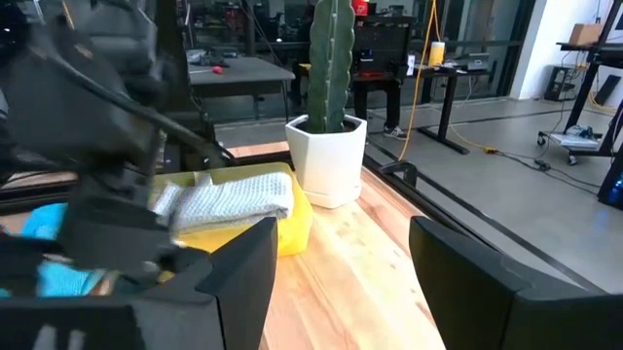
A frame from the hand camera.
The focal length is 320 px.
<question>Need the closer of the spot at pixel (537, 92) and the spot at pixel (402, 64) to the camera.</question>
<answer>The spot at pixel (402, 64) is in front.</answer>
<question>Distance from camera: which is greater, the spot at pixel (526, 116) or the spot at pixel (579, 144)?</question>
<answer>The spot at pixel (526, 116) is deeper.</answer>
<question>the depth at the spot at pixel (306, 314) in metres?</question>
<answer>About 0.37 metres.</answer>
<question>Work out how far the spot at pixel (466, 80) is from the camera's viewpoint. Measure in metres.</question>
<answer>It's about 4.35 metres away.</answer>
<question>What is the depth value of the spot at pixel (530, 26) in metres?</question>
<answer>About 4.12 metres.</answer>
